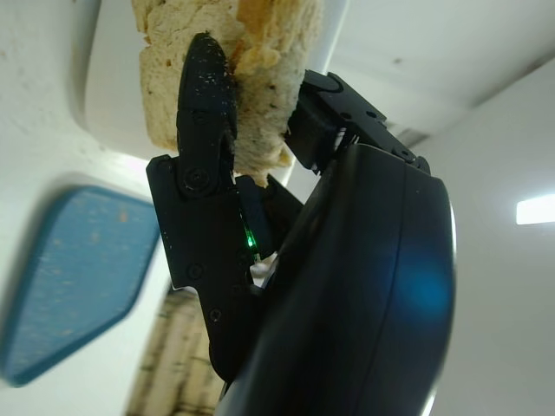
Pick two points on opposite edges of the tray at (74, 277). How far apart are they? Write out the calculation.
Actual size ≈ 16.9 cm
Edges: (44, 372), (115, 192)
Apparent size = sqrt((115 - 44)^2 + (372 - 192)^2) = 193 px
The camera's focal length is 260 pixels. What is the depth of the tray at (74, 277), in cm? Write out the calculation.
Distance from the camera = focal length * actual size / apparent size = 260 * 16.9 / 193 = 22.8 cm
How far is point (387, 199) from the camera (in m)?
0.066
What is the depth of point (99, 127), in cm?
19.1
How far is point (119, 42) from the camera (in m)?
0.169
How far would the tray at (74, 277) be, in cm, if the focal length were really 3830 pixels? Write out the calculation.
Distance from the camera = focal length * actual size / apparent size = 3830 * 16.9 / 193 = 335.4 cm
